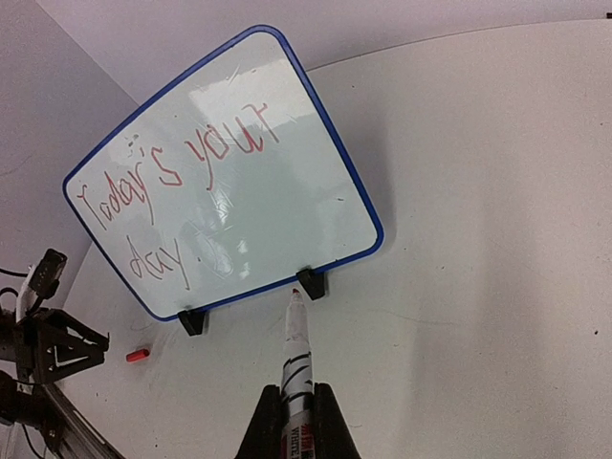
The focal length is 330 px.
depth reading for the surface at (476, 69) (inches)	15
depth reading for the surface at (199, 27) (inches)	23
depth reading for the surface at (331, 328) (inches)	12
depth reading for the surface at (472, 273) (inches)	10
